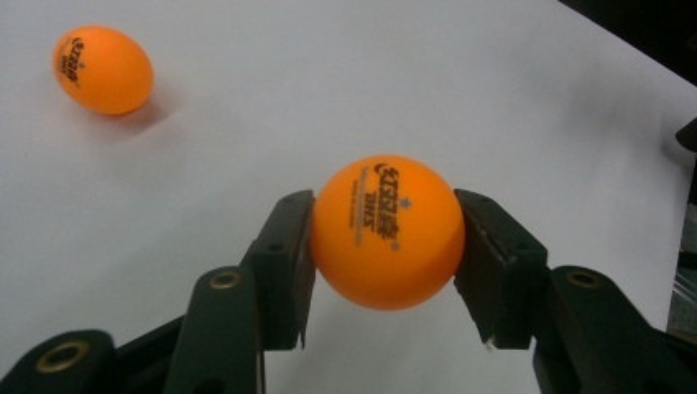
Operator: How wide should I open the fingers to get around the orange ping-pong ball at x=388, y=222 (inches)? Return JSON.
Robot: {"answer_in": 1.4}
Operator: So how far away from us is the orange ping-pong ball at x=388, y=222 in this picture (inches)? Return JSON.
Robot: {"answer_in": 2.6}
